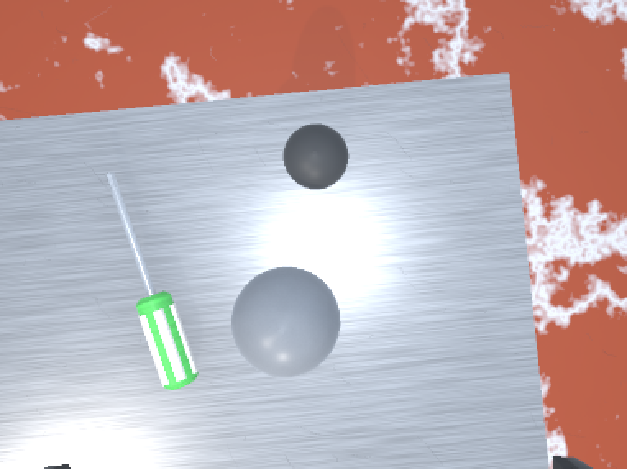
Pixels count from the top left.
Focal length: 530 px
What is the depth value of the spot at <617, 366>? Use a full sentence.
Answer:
The spot at <617, 366> has a depth from the camera of 35.5 centimeters.
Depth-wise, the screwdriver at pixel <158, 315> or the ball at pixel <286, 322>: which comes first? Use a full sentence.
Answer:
The screwdriver at pixel <158, 315> and the ball at pixel <286, 322> differ in depth, and the closer of them is the ball.
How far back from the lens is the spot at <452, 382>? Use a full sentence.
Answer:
In camera coordinates, the spot at <452, 382> has a depth of 36.0 centimeters.
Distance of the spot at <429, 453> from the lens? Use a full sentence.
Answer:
The spot at <429, 453> is at a depth of 36.2 centimeters.
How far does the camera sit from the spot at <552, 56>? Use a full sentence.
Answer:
The camera is separated from the spot at <552, 56> by 35.3 centimeters.
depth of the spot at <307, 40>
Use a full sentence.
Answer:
From the lens, the spot at <307, 40> is about 35.9 centimeters away.
